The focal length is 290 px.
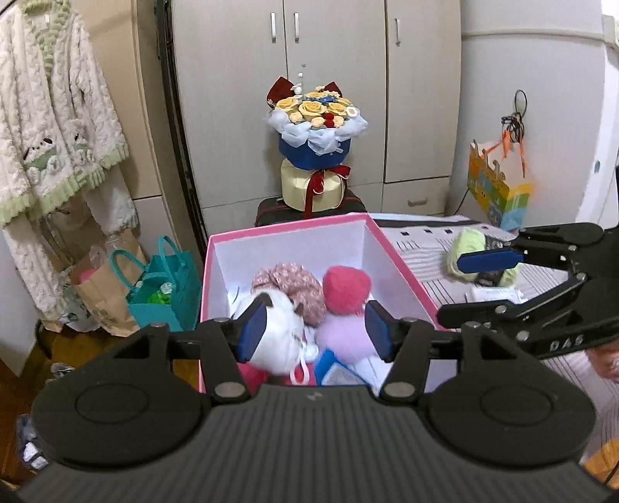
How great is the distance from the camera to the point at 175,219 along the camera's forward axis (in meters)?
1.133

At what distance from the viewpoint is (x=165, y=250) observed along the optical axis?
1026mm

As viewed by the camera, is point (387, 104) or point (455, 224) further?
point (387, 104)

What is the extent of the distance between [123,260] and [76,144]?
45.1 cm

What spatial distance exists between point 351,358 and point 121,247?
0.962 meters

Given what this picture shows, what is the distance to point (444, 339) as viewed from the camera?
0.093 m

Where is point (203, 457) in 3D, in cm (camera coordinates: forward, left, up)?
(3.6, 1.9, -3.7)

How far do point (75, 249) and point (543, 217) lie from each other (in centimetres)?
182.7

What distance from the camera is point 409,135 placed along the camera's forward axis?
3.353ft

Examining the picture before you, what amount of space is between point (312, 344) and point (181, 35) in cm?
91.9

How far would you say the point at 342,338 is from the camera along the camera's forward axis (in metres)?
0.301

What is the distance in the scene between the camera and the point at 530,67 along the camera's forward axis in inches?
23.08

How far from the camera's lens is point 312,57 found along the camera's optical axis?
800mm

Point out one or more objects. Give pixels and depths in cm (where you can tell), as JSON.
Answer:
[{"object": "pink box", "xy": [288, 229], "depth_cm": 36.0}, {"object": "hot-pink pompom", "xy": [346, 288], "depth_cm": 31.5}, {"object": "lilac pompom", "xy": [342, 337], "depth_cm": 30.2}, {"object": "green yarn ball", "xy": [470, 250]}, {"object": "white plush", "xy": [281, 333], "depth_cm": 25.8}, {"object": "striped bed cover", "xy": [433, 248], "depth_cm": 49.5}]

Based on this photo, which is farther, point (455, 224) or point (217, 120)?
point (217, 120)

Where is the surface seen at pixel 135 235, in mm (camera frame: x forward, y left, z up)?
(1073, 754, 13)

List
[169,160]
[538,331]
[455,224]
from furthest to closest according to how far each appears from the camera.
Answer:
[169,160], [455,224], [538,331]

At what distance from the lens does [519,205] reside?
728mm
